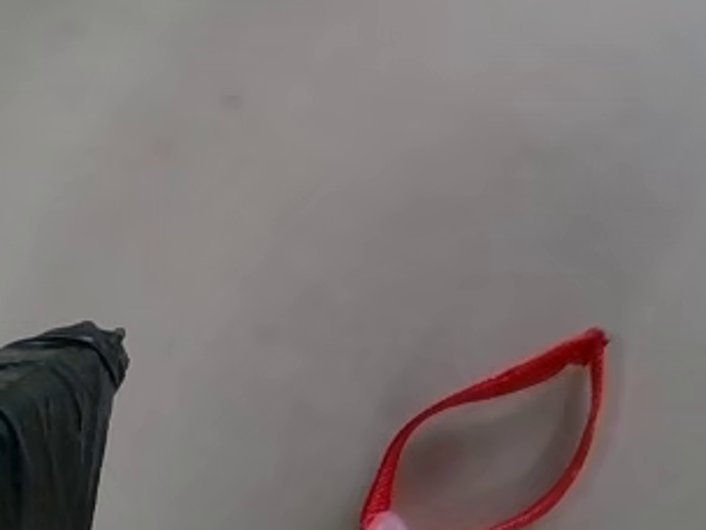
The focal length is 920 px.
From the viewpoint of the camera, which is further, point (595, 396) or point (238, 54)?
point (238, 54)

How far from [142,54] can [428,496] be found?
11.2 cm

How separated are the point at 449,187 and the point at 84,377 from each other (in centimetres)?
10.4

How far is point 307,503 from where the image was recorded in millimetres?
160

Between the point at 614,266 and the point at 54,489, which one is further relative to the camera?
the point at 614,266

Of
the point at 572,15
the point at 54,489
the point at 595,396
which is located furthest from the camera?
the point at 572,15

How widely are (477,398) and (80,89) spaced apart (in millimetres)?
109

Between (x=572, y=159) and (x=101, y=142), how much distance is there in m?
0.097

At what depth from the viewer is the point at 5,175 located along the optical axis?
193 millimetres

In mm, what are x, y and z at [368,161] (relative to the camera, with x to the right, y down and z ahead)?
(3, -21, 185)

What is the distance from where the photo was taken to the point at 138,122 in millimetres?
194

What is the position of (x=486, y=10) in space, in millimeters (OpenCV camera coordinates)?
(28, -53, 194)

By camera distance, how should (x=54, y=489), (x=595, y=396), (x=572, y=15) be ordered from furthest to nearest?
(x=572, y=15)
(x=595, y=396)
(x=54, y=489)

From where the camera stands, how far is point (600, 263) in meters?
0.170

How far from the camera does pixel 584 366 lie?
16.2 centimetres

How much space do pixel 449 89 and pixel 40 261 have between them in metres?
0.090

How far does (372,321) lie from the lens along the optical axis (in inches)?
6.77

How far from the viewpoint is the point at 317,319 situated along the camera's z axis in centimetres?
17.4

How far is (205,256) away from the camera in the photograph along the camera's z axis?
0.595ft

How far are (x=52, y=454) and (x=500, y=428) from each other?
9.8cm

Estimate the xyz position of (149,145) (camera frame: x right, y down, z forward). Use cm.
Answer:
(-4.3, -2.5, 19.2)

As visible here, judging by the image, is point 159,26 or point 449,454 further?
point 159,26

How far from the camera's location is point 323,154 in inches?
7.35
